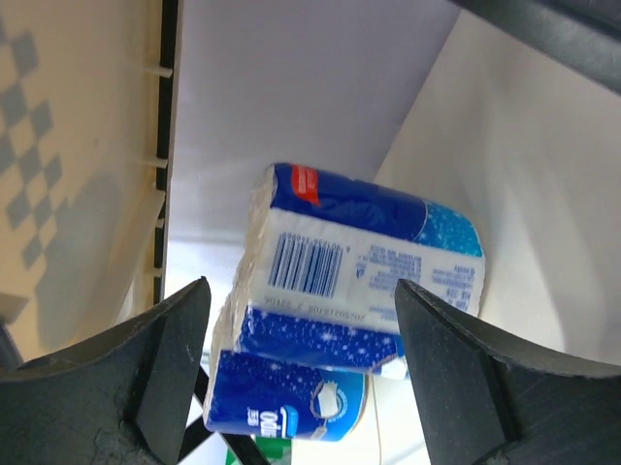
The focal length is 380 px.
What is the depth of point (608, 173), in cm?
13.0
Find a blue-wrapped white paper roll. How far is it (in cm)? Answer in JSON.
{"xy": [333, 239], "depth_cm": 16.1}
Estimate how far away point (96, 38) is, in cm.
16.4
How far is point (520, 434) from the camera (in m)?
0.06
